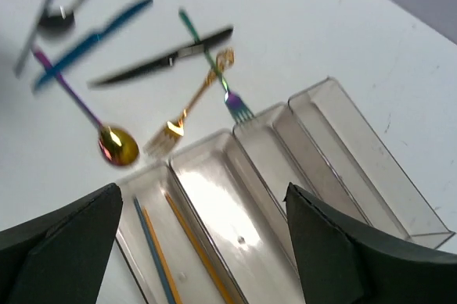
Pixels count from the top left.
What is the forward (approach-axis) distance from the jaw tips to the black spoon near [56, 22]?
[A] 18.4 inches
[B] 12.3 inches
[B]
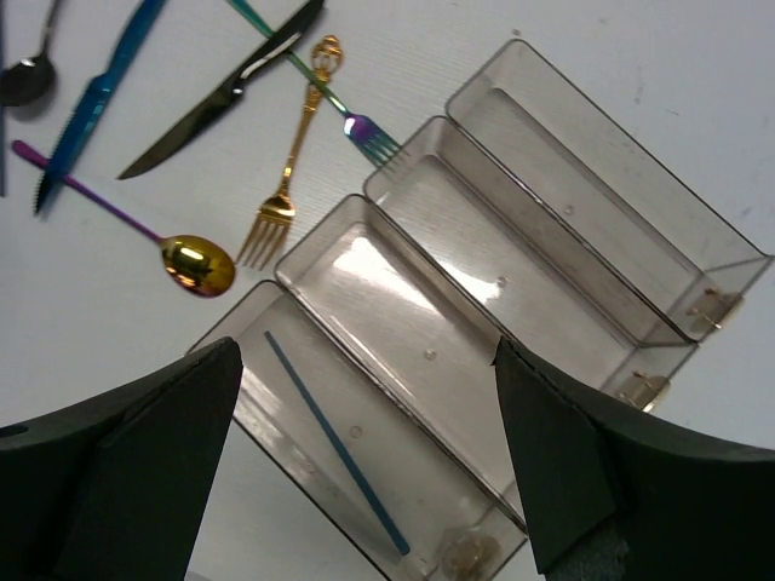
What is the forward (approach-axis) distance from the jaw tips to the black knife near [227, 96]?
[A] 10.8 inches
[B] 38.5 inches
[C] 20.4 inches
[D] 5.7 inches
[A]
